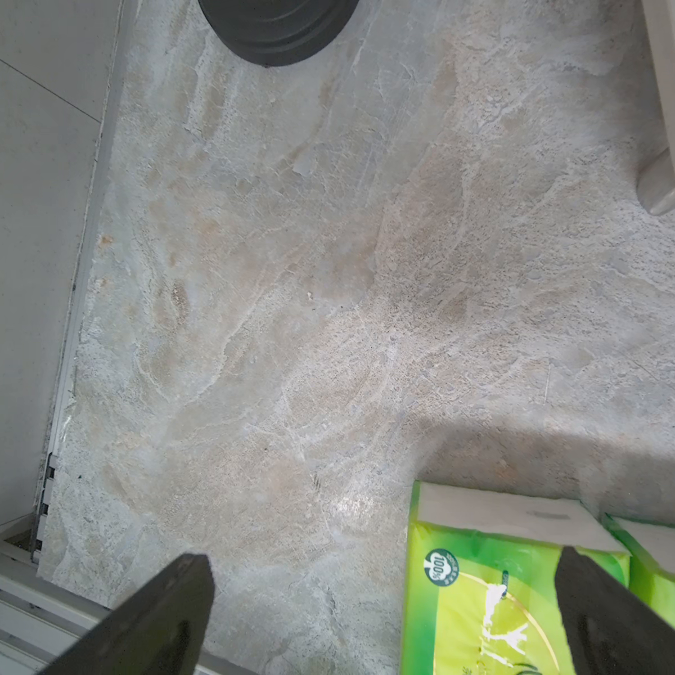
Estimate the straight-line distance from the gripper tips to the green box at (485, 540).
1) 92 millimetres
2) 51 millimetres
1) 92 millimetres
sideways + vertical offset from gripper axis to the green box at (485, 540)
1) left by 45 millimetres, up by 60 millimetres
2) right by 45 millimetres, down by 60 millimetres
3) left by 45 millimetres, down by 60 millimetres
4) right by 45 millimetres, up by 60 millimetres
2) right by 45 millimetres, down by 60 millimetres
